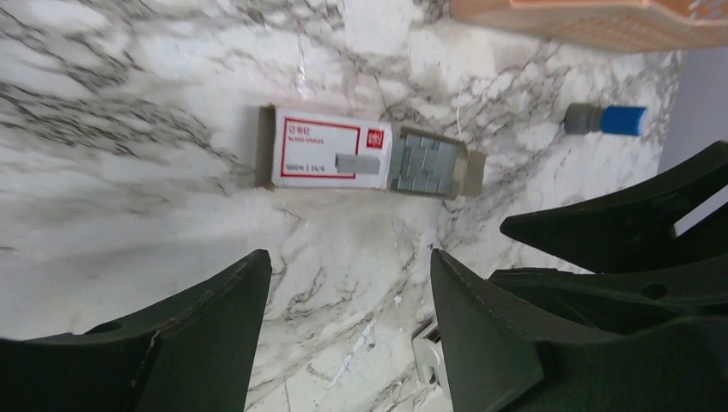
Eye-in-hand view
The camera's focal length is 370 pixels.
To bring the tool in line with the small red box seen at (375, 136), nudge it right.
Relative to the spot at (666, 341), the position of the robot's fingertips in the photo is higher.
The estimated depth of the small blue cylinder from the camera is 33.7 cm.
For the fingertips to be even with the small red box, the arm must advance 7.5 cm.
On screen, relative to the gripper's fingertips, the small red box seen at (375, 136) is higher.
